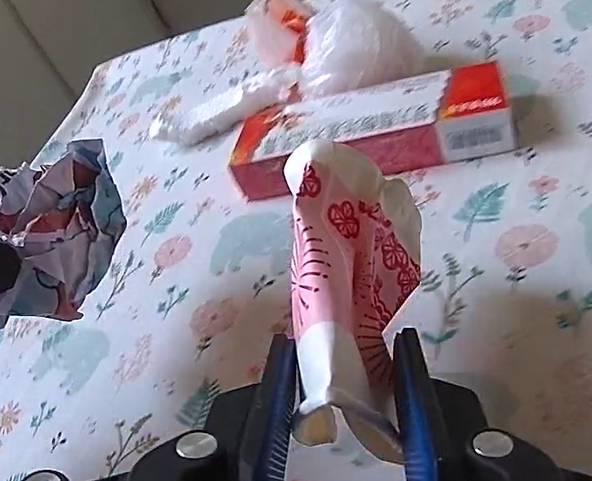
additional distance point (529, 8) beyond the pink flower-printed packet at pixel (354, 282) (cm) ... 15.2
point (64, 399) depth (cm) ... 22.5
point (529, 8)–the pink flower-printed packet at pixel (354, 282) distance (cm) ... 25.3
